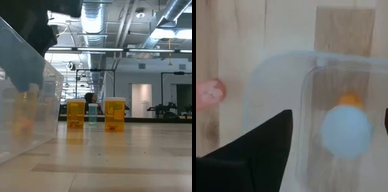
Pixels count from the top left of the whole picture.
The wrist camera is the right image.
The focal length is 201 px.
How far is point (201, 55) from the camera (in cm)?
18.2
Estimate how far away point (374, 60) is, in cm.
15.7
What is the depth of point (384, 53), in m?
0.155
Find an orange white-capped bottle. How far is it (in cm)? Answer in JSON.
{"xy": [345, 126], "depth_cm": 9.8}
